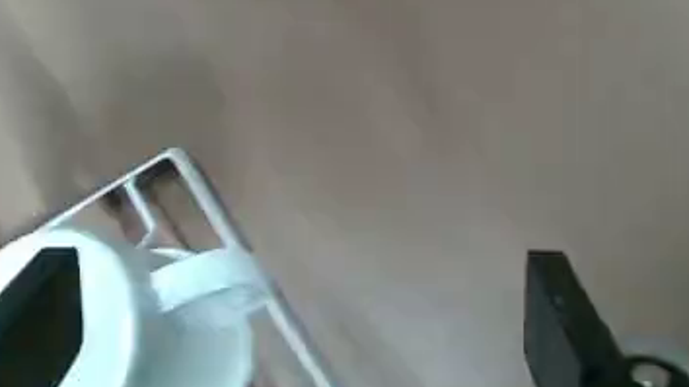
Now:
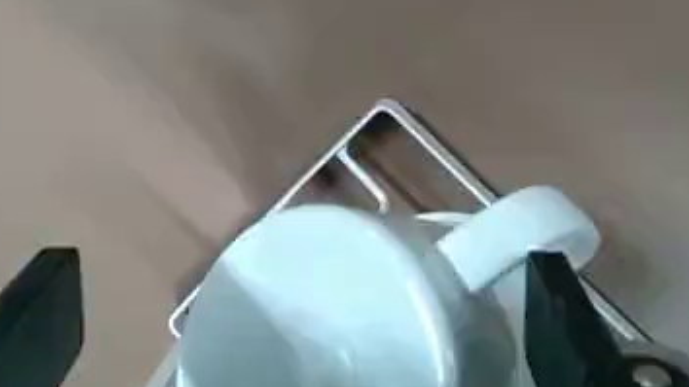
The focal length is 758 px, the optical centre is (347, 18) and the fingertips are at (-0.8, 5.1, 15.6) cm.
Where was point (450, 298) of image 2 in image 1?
[147, 314]
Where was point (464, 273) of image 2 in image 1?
[162, 296]
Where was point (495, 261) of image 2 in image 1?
[192, 293]
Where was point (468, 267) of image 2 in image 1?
[164, 294]
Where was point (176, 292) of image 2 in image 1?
out of view
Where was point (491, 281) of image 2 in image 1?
[181, 305]
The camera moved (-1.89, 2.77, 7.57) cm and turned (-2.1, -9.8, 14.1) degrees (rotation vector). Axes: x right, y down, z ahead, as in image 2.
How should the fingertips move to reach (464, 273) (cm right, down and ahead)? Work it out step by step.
Match in image 1: (162, 296)
Lens distortion: small
Without the rotation = (162, 296) rotated by (2.1, 9.8, -14.1) degrees = (362, 280)
Disparity in x = 362 - 464 = -102 px
Pixels from centre = 362 - 347 = 15 px
Depth = (focal length * move right - pixels from centre * move ahead) / disparity = (758 * (-1.89) - 15 * 7.57) / (-102) = (-1432.62 - 113.55) / (-102) = -1546.17 / (-102) = 15.2 cm
Right of the camera = (x - centre x) * depth / focal length = (464 - 347) * 15.2 / 758 = 2.3 cm
Down from the camera = (y - centre y) * depth / focal length = (273 - 18) * 15.2 / 758 = 5.1 cm
From the fingertips = (right, down, depth) - fingertips = (2.3, 5.1, 15.2) - (-0.8, 5.1, 15.6) = (3.1, 0.0, -0.4) cm
Between the fingers? maybe
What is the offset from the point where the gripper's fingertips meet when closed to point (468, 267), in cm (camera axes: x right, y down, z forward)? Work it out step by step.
Match in image 1: (164, 294)
Lens distortion: small
Without the rotation = (164, 294) rotated by (2.1, 9.8, -14.1) degrees = (364, 278)
Disparity in x = 364 - 468 = -104 px
Pixels from centre = 364 - 347 = 17 px
Depth = (focal length * move right - pixels from centre * move ahead) / disparity = (758 * (-1.89) - 17 * 7.57) / (-104) = (-1432.62 - 128.69) / (-104) = -1561.31 / (-104) = 15.0 cm
Right of the camera = (x - centre x) * depth / focal length = (468 - 347) * 15.0 / 758 = 2.4 cm
Down from the camera = (y - centre y) * depth / focal length = (267 - 18) * 15.0 / 758 = 4.9 cm
From the fingertips = (right, down, depth) - fingertips = (2.4, 4.9, 15.0) - (-0.8, 5.1, 15.6) = (3.2, -0.2, -0.6) cm
Between the fingers? maybe
